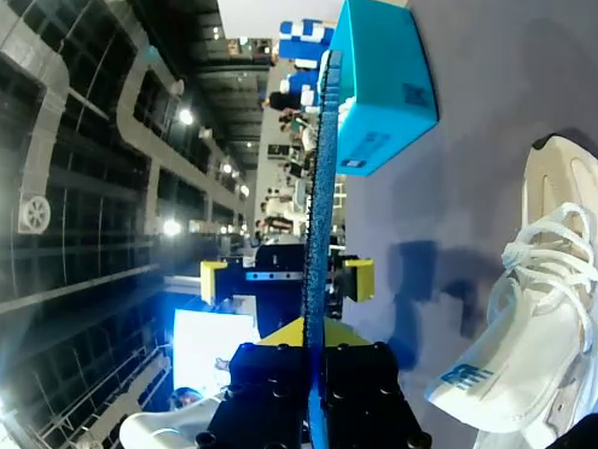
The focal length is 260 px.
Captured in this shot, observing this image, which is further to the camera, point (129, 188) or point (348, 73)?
point (129, 188)

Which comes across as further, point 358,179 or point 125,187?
point 125,187

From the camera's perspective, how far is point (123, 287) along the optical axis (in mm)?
4870

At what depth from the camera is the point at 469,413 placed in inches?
2.40

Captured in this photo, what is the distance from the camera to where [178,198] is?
22.541 feet

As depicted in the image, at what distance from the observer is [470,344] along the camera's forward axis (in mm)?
241

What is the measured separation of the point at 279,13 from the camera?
12.428ft

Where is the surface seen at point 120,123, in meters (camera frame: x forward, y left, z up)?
(4.269, 3.982, 2.203)

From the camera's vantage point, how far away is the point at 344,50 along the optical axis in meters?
0.52

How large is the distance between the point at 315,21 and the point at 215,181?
5679mm

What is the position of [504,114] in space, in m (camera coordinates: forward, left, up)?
(0.196, -0.228, 0.126)

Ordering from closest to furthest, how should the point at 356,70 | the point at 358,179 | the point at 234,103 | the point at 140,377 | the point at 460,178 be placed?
the point at 460,178
the point at 356,70
the point at 358,179
the point at 140,377
the point at 234,103

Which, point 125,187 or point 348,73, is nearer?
point 348,73

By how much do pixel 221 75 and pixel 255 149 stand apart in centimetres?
260.1

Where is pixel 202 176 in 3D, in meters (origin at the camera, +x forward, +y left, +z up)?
(7.494, 3.046, 1.490)

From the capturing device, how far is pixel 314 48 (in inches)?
122.39

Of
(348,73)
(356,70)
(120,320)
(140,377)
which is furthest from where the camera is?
(140,377)

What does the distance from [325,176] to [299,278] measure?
0.15 metres

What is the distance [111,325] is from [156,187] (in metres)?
3.62

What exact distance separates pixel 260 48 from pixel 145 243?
5.95 m

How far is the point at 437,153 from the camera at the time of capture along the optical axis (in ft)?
1.13

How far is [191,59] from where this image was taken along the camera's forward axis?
595.3cm

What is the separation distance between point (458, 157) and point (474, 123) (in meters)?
0.06
